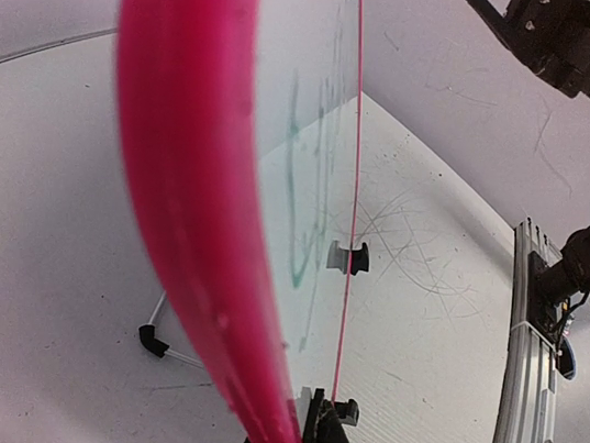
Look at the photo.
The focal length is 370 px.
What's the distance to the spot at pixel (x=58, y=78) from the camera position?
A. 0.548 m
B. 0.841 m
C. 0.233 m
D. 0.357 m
D. 0.357 m

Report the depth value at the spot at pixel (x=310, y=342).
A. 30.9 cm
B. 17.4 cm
A. 30.9 cm

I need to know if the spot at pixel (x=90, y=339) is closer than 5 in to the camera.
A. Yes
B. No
B. No

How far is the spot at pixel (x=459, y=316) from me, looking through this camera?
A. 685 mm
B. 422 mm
B. 422 mm

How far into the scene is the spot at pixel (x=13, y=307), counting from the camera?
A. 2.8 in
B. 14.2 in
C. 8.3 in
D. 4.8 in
C. 8.3 in

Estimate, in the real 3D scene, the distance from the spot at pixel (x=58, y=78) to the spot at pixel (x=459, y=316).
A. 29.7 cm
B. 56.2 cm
B. 56.2 cm

